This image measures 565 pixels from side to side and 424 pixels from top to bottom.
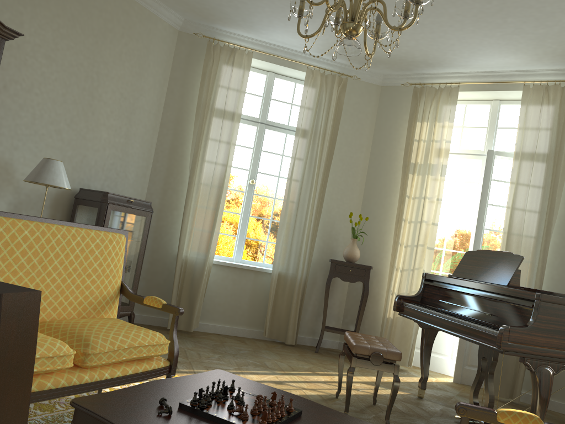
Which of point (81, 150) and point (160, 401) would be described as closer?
point (160, 401)

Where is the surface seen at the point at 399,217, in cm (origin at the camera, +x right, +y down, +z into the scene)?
(142, 6, 595)

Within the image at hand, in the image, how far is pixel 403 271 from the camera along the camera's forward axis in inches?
228

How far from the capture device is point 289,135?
651 cm

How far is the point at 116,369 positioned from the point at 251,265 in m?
3.84

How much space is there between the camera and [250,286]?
6005 mm

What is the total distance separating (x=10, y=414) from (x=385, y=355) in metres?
3.42

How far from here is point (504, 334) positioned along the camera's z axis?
3.16 m

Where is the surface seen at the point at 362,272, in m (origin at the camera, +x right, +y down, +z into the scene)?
(0.96, 0.72, 5.82)

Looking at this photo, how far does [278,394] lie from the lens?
88.3 inches

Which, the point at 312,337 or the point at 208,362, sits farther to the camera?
the point at 312,337

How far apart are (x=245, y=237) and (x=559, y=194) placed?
142 inches

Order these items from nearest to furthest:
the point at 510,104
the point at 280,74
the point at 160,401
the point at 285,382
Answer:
the point at 160,401 < the point at 285,382 < the point at 510,104 < the point at 280,74

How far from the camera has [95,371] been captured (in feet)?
7.73

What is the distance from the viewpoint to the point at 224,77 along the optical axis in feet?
19.2

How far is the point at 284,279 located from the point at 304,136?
1.77m

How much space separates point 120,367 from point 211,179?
347 cm

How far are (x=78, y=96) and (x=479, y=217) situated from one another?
4519 mm

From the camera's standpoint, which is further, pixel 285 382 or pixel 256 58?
pixel 256 58

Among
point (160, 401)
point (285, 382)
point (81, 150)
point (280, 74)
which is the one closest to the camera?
point (160, 401)

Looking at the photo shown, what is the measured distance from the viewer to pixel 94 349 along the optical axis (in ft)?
7.68

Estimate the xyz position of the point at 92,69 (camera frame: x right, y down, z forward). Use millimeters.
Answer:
(-1916, -1438, 4933)

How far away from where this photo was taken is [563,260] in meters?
5.16
